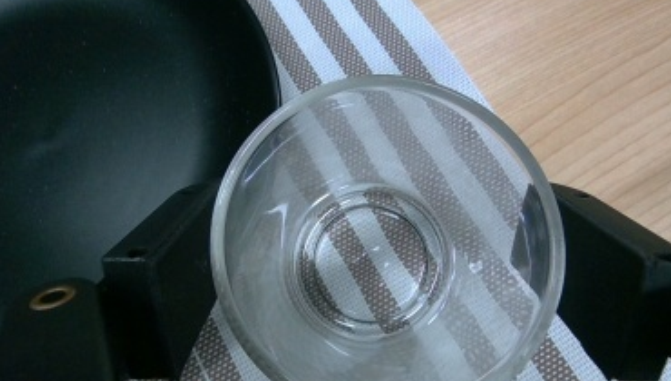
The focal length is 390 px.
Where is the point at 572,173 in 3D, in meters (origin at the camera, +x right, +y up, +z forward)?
(0.103, 0.008, 0.169)

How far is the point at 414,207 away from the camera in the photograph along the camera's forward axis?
0.478ft

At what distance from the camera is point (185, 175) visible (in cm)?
16.7

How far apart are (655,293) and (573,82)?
14.4 centimetres

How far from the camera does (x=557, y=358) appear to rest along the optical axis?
15.2 cm

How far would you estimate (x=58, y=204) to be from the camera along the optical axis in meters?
0.17

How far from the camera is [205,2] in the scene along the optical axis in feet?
0.56

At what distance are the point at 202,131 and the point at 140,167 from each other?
0.03m

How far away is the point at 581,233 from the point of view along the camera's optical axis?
3.16 inches

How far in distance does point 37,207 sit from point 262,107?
0.350ft

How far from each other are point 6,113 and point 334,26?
0.16 meters

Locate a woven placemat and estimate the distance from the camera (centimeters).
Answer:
[427,46], 18.6 centimeters

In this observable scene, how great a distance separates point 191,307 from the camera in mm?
80

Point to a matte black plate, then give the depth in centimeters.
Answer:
(75, 109), 17.7 centimeters

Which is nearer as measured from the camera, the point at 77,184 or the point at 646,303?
the point at 646,303

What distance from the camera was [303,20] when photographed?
0.19 m

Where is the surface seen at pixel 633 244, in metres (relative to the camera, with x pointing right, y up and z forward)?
(0.053, -0.010, 0.069)
